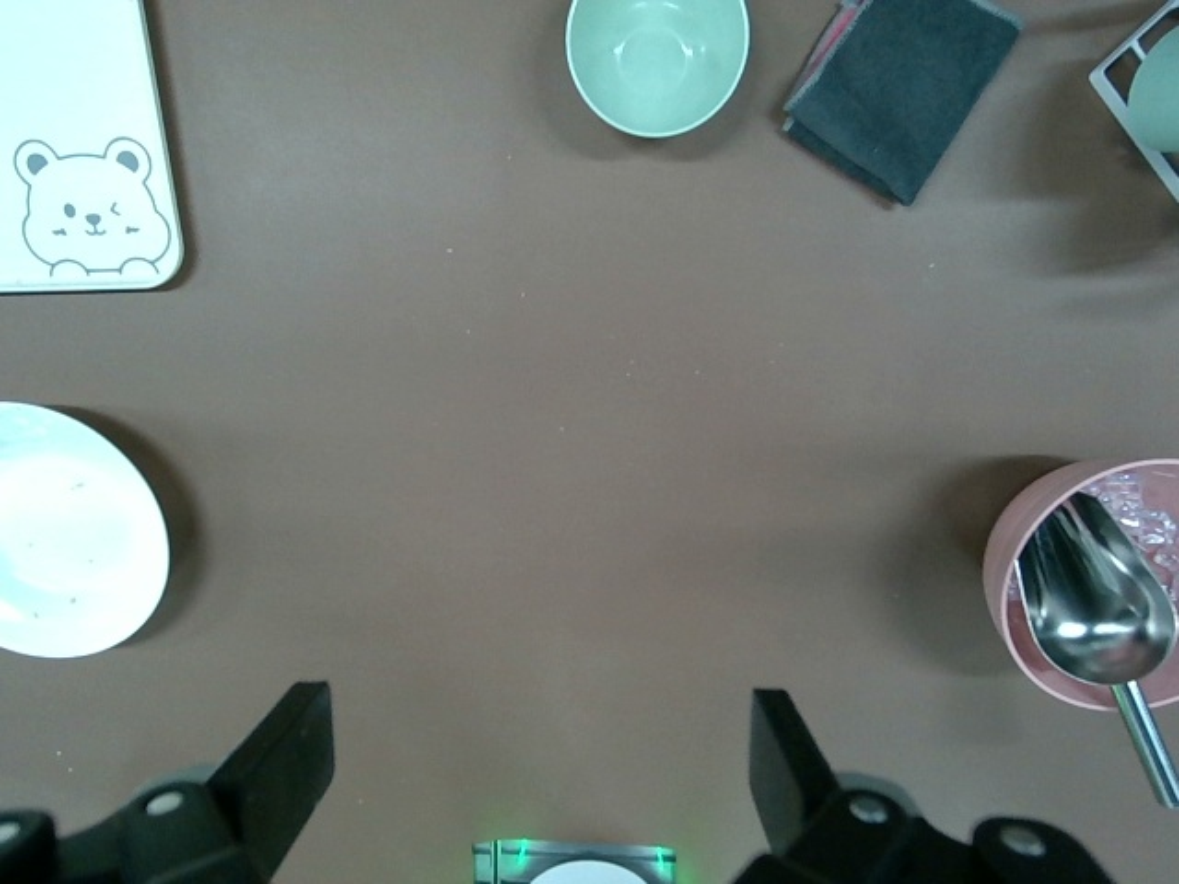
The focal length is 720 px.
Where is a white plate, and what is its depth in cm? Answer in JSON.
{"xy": [83, 535], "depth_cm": 61.4}
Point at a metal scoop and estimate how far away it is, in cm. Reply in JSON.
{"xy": [1098, 608], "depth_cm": 53.5}
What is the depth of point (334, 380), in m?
0.58
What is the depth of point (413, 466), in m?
0.60
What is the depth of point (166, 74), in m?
0.53
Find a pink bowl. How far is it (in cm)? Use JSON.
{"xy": [1045, 492], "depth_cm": 53.8}
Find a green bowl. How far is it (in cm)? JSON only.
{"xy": [656, 65], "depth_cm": 51.3}
